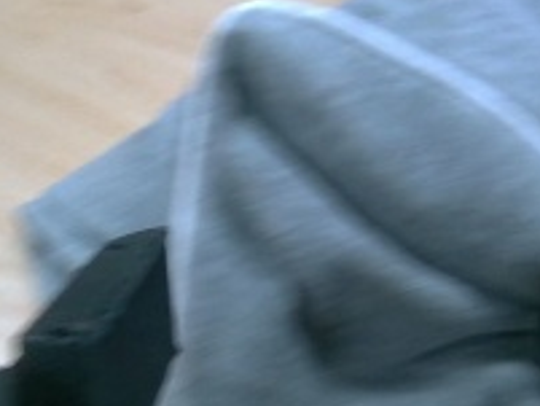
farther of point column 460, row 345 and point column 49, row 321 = point column 460, row 345
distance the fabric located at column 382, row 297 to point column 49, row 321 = 6.4cm
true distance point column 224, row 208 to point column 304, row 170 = 2.0cm
